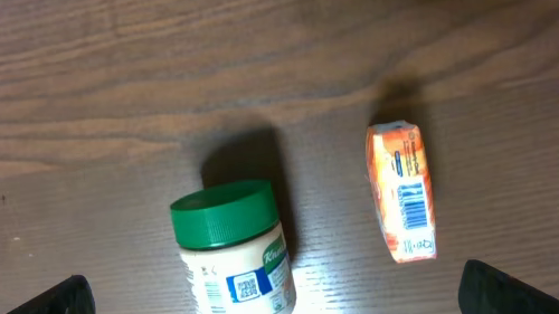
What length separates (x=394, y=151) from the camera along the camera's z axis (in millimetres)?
193

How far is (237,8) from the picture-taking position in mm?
242

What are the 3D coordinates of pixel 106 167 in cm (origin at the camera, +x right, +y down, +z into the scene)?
(-13.1, 0.8, 27.0)

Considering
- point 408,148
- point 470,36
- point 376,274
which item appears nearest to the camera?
point 408,148

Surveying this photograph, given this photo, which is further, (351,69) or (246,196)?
(351,69)

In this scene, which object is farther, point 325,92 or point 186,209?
point 325,92

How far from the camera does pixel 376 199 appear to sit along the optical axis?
21.8 cm

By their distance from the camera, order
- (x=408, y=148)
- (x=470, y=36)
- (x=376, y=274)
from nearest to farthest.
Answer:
(x=408, y=148) → (x=470, y=36) → (x=376, y=274)

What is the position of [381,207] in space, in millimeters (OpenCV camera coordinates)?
(57, 28, 203)

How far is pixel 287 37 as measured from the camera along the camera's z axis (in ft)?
0.791

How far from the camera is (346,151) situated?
248mm

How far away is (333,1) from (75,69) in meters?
0.189

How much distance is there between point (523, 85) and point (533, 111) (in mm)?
17

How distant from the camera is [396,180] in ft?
0.640

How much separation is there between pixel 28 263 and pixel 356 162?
279 mm

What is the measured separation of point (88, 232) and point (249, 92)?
17.1 cm

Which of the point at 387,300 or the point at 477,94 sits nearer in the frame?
the point at 477,94

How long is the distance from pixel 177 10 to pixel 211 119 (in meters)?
0.077

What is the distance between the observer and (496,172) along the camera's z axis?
23.9 cm

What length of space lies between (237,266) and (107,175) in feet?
0.450

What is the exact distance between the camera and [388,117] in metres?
0.242

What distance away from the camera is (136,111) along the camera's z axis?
0.855 ft

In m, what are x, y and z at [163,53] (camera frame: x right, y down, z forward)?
(-0.081, -0.073, 0.252)
